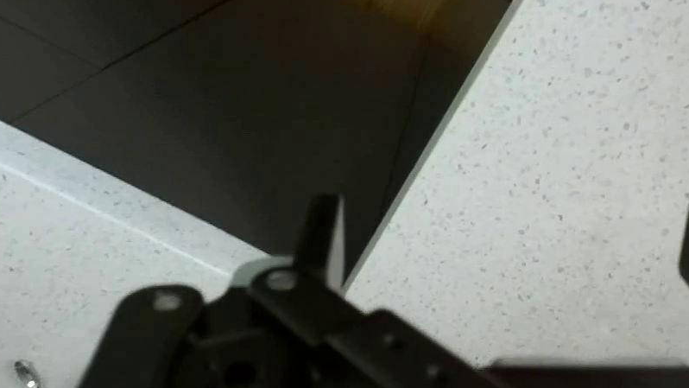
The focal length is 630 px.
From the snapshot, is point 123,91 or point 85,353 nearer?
point 85,353

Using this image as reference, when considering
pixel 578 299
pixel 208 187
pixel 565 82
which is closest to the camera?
pixel 565 82

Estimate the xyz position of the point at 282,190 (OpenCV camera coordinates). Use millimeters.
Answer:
(-54, -4, 568)

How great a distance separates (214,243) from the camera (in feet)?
1.436

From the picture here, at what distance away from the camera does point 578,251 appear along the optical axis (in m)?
0.361

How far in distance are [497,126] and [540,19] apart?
61 mm

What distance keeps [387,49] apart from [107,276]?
71.0cm

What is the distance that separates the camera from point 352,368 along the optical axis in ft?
0.294

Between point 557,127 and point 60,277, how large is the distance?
34.0cm

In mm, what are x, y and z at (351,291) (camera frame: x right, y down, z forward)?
(5, 62, 407)

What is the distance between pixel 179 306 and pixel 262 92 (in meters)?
0.630

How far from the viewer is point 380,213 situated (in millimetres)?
576

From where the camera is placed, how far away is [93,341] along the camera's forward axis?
0.474 m

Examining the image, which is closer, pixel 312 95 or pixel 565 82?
pixel 565 82

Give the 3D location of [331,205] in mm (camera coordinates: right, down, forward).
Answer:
(-3, 3, 150)

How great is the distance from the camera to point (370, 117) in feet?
2.570

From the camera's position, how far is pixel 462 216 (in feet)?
1.198

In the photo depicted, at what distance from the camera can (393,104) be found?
33.29 inches

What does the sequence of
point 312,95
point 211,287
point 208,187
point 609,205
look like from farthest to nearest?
point 312,95 > point 208,187 > point 211,287 > point 609,205

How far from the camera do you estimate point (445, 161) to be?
35.0 centimetres

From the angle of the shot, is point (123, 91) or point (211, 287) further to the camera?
point (123, 91)

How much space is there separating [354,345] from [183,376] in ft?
0.084
